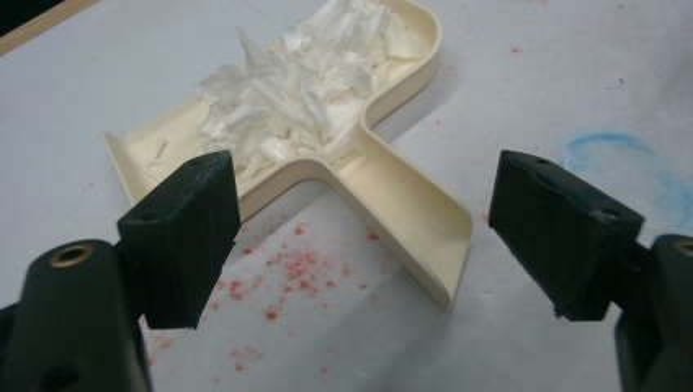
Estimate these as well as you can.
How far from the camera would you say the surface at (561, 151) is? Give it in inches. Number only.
6.0
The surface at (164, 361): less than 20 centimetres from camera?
yes
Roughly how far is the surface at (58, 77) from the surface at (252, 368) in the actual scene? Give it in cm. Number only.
27.1
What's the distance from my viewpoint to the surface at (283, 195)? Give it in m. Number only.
0.167
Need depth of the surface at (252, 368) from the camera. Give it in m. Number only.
0.131
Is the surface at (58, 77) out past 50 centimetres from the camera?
no
